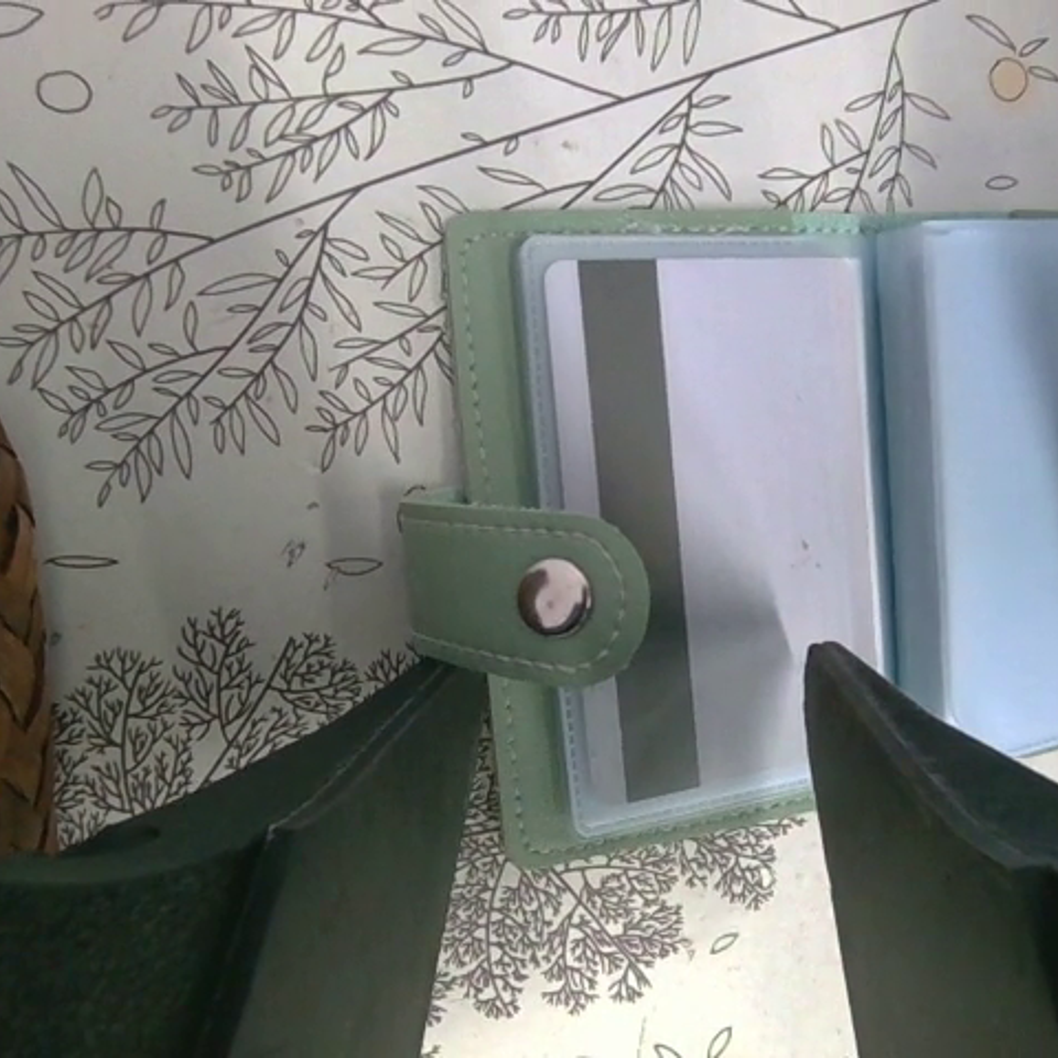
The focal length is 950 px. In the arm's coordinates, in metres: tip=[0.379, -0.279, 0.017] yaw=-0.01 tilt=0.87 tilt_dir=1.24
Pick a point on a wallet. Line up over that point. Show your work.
Wallet: at (827, 424)
Going straight down, the gripper lands at: (638, 654)
Gap right in the picture ≈ 0.035 m
Gap up in the picture ≈ 0.037 m
Picture right, in the arm's axes = (cos(yaw), sin(yaw)) = (cos(-0.01), sin(-0.01)) = (1.000, -0.010)
Picture up, in the arm's axes = (-sin(yaw), cos(yaw)) = (0.010, 1.000)
Move = gap right · picture right + gap up · picture up = 0.035 · (1.000, -0.010) + 0.037 · (0.010, 1.000) = (0.035, 0.037) m
Goal = tip + move = (0.379, -0.279) + (0.035, 0.037) = (0.414, -0.242) m
Length of the move = √(0.035² + 0.037²) = 0.051 m
Lined up before moving (within 0.02 m)? 0.051 ≥ 0.02, so no
